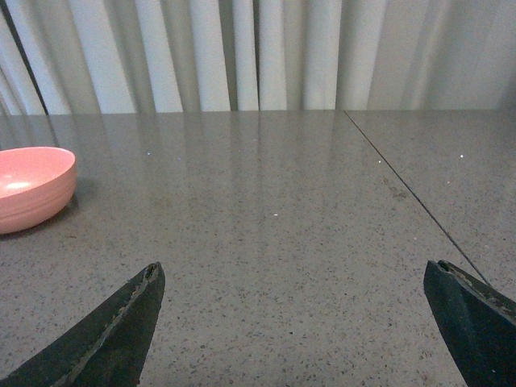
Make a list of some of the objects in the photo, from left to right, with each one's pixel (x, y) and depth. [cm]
- pink bowl: [36, 183]; 38.9 cm
- white curtain: [61, 56]; 69.1 cm

